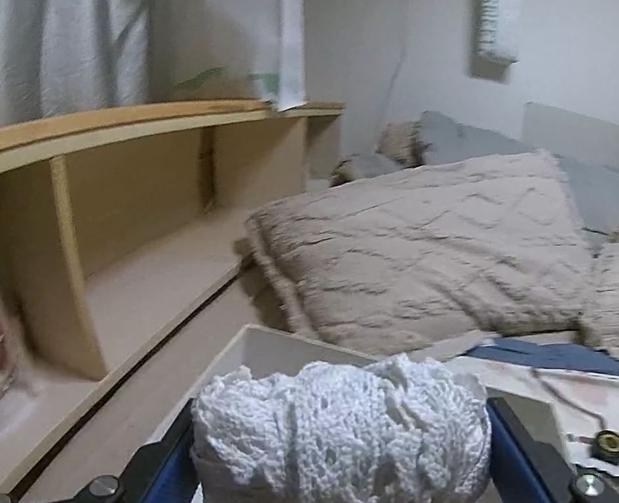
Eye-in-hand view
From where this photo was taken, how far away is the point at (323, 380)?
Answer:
Around 98 millimeters.
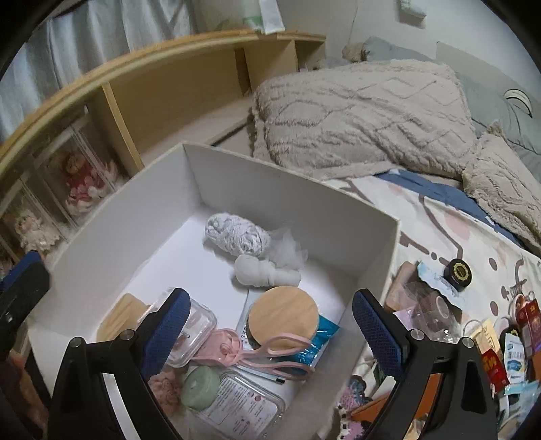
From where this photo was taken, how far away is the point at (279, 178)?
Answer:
Around 191 millimeters.
